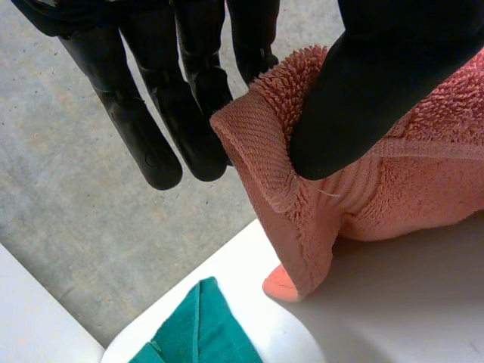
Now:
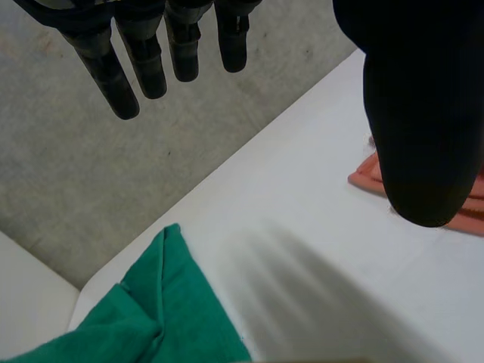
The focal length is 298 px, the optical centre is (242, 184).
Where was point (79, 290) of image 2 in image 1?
[104, 347]
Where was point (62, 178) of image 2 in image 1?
[100, 225]
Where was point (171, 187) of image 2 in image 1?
[207, 237]
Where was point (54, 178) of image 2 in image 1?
[93, 225]
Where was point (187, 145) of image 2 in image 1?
[226, 195]
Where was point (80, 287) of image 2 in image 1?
[105, 345]
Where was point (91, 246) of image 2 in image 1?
[122, 299]
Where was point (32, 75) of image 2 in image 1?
[85, 126]
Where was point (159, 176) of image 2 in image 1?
[196, 226]
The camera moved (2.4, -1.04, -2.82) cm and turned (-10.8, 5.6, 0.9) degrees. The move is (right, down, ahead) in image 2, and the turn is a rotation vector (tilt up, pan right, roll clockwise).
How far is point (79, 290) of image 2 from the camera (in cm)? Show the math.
Same point in image 1: (104, 347)
Lens distortion: small
Corrected for the turn = (104, 347) rotated by (10.8, -5.6, -0.9) degrees = (82, 288)
Parallax in x = 82 - 79 = 3 px, too small to triangulate
Depth by eye ~ 67.4 cm
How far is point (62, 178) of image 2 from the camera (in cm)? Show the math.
Same point in image 1: (100, 225)
Lens distortion: small
Corrected for the turn = (100, 225) rotated by (10.8, -5.6, -0.9) degrees = (64, 172)
Parallax in y = 172 - 178 = -6 px, too small to triangulate
Depth by eye ~ 61.9 cm
